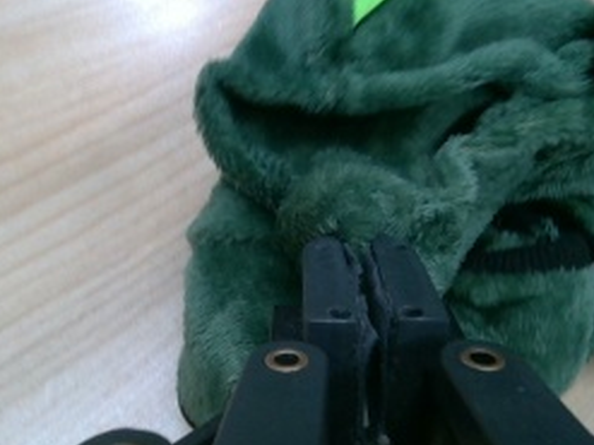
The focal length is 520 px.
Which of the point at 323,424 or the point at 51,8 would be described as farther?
the point at 51,8

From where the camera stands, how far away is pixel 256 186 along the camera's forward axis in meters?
0.127

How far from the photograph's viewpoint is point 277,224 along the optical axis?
126mm

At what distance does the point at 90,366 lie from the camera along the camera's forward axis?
0.149 m

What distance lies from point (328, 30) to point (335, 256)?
58mm

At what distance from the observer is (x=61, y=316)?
0.508 feet

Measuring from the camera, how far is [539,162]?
0.125m

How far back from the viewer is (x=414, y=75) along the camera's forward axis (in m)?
0.117

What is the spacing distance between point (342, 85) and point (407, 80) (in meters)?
0.014

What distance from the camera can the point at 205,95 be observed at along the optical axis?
0.126 metres

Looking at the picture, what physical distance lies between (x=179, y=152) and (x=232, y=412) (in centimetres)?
14.6

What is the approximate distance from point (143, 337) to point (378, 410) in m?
0.096

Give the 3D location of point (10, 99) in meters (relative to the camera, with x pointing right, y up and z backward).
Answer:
(-0.105, 0.045, -0.193)

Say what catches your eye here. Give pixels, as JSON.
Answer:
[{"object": "black band", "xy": [539, 248]}]

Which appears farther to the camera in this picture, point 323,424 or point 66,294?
point 66,294

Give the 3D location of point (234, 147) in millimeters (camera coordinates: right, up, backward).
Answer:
(-15, 18, -125)

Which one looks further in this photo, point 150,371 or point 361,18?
point 150,371

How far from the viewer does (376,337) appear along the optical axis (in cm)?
8.3
